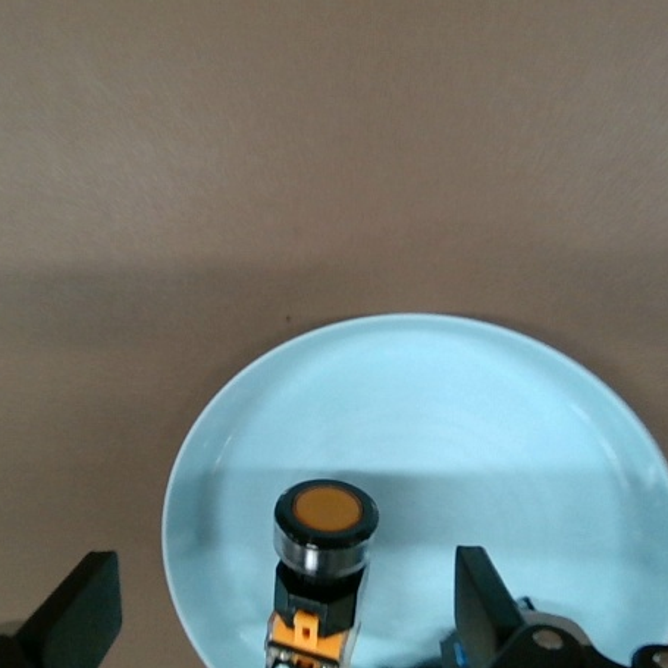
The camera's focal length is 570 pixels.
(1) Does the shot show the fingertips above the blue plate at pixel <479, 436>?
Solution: nope
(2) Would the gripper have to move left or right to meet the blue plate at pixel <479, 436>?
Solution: right
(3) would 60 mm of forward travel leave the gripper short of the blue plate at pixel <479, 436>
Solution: nope
